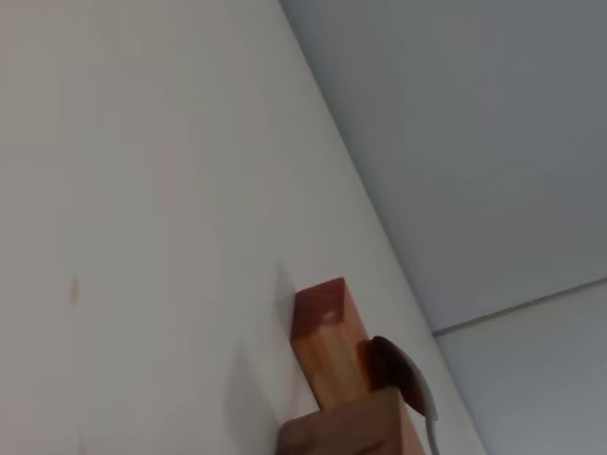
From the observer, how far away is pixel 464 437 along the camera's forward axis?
0.639 meters

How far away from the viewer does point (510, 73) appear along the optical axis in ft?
1.799

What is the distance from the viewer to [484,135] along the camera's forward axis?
22.54 inches

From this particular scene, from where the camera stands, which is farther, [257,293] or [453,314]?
[453,314]

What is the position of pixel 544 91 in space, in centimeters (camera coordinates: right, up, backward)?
(13.8, 7.8, -55.8)

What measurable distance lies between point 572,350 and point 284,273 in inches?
17.17

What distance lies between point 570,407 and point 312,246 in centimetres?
42.9

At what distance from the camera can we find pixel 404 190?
1.945 feet

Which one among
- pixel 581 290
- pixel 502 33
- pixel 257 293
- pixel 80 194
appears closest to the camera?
pixel 80 194

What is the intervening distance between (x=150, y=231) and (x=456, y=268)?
17.89 inches

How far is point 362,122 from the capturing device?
0.561m

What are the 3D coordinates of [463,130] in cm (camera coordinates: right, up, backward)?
(9.3, 5.6, -56.9)

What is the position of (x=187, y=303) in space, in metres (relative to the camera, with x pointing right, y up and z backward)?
(-0.024, -0.015, -0.204)

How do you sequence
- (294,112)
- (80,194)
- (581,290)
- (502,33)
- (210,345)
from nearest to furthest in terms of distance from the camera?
(80,194)
(210,345)
(294,112)
(502,33)
(581,290)

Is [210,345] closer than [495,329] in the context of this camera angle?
Yes

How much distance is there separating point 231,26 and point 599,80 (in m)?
0.279

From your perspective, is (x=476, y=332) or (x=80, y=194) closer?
(x=80, y=194)

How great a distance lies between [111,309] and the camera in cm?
16.6

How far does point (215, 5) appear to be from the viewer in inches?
13.51

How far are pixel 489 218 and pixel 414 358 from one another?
12.2 cm

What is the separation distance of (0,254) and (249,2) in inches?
11.59

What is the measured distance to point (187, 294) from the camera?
0.677ft

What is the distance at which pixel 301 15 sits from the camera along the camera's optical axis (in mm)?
519
